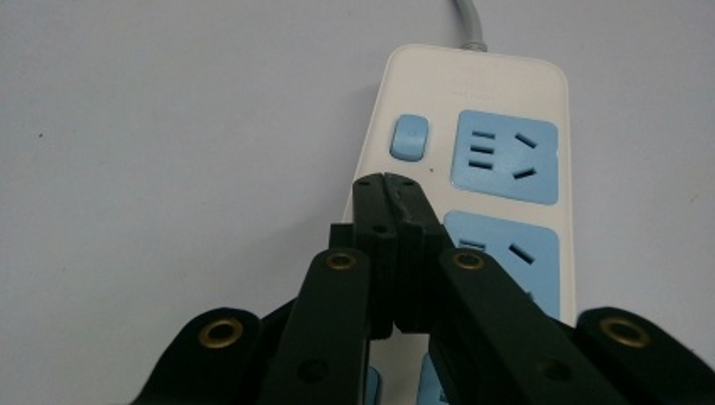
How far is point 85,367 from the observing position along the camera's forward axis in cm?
13.0

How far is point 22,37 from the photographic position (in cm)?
21.7

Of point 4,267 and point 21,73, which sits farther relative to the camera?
point 21,73

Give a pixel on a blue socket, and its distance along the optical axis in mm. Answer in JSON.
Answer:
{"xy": [506, 156], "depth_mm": 123}

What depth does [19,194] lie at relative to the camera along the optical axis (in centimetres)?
16.5

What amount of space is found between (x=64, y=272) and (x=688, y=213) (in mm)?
249

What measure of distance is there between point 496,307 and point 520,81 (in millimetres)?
108

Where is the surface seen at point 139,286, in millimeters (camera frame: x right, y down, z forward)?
(-86, 33, 142)

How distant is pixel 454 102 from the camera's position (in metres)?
0.136

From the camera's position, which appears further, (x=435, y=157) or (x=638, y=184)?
(x=638, y=184)

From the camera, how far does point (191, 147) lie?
0.172 meters

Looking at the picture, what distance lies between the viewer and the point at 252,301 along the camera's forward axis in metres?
0.137

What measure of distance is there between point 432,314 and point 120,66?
215mm

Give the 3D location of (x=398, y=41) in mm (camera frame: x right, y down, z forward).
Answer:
(22, -86, 195)

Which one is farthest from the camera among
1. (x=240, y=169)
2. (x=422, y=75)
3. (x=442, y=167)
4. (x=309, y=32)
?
(x=309, y=32)

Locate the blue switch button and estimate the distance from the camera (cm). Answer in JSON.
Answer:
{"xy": [410, 135], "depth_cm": 12.7}

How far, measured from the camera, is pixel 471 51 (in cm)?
14.9

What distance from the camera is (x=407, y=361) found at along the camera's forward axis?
89mm

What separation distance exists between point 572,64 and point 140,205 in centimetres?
21.4
